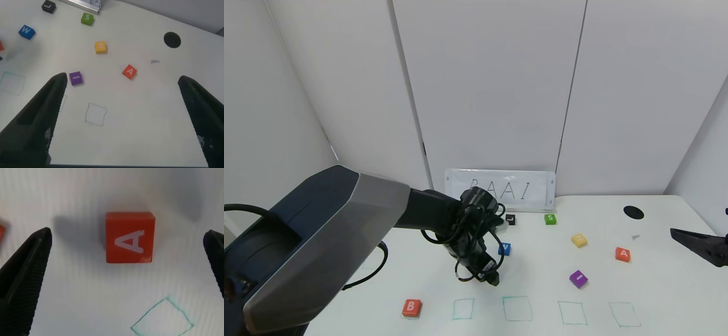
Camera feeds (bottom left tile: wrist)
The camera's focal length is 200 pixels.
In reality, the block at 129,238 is 0.028 meters wide.
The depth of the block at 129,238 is 0.121 meters.
